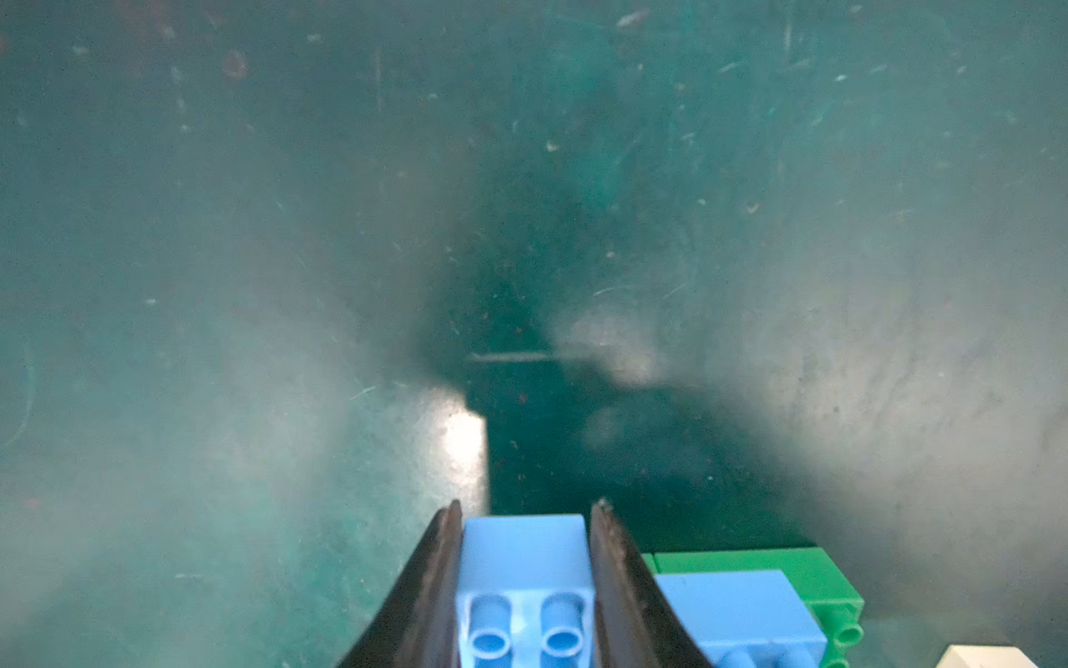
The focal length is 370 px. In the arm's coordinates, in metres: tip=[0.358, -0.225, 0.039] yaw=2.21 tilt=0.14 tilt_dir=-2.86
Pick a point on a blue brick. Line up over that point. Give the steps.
Blue brick: at (524, 590)
Spot straight below the gripper: (530, 536)
Error right in the picture ≈ -0.003 m
Error up in the picture ≈ 0.003 m
Picture right, in the arm's axes = (cos(yaw), sin(yaw)) = (cos(2.21), sin(2.21)) = (-0.597, 0.803)
Picture up, in the arm's axes = (-sin(yaw), cos(yaw)) = (-0.803, -0.597)
Move = error right × picture right + error up × picture up = -0.003 × (-0.597, 0.803) + 0.003 × (-0.803, -0.597) = (-0.001, -0.004) m
New position = tip + move = (0.358, -0.225) + (-0.001, -0.004) = (0.357, -0.229) m
Distance to move = √((-0.001)² + (-0.004)²) = 0.004 m
Lined up before moving (within 0.02 m)? 0.004 < 0.02, so yes
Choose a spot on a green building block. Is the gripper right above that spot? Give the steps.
Green building block: at (829, 594)
Spot straight below the gripper: (530, 536)
Error right in the picture ≈ 0.099 m
Error up in the picture ≈ -0.040 m
Picture right, in the arm's axes = (cos(yaw), sin(yaw)) = (cos(2.21), sin(2.21)) = (-0.597, 0.803)
Picture up, in the arm's axes = (-sin(yaw), cos(yaw)) = (-0.803, -0.597)
Move = error right × picture right + error up × picture up = 0.099 × (-0.597, 0.803) + (-0.040) × (-0.803, -0.597) = (-0.027, 0.103) m
New position = tip + move = (0.358, -0.225) + (-0.027, 0.103) = (0.331, -0.122) m
Distance to move = √((-0.027)² + 0.103²) = 0.106 m
Lined up (within 0.02 m)? 0.106 ≥ 0.02, so no
